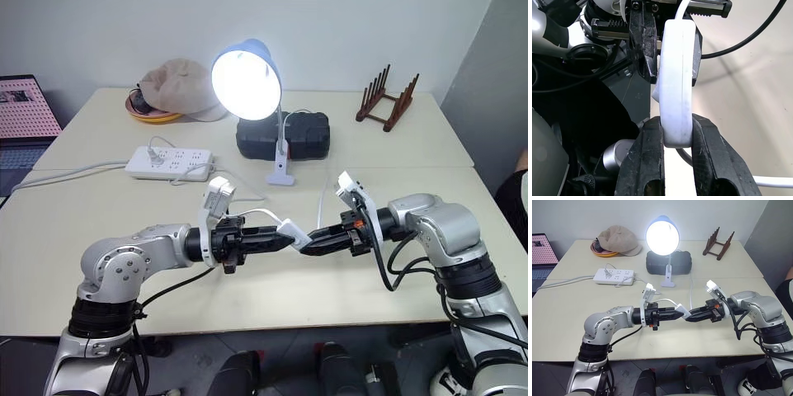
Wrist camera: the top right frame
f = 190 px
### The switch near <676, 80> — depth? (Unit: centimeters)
8.4 cm

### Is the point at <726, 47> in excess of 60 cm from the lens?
No

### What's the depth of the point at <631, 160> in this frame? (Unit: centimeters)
6.5 cm

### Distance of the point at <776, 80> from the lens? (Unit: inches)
9.0 in

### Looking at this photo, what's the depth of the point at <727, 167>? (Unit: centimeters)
6.3 cm

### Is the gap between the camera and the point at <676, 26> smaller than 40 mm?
No

